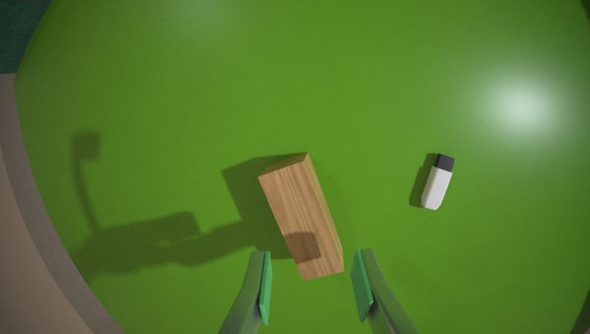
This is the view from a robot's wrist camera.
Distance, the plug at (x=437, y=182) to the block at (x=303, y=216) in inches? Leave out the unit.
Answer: 4.4
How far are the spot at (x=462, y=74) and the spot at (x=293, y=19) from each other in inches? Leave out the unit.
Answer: 5.8
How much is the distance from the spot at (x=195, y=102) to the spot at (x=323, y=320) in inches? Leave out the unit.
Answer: 10.2
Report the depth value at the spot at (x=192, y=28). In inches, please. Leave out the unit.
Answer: 7.0
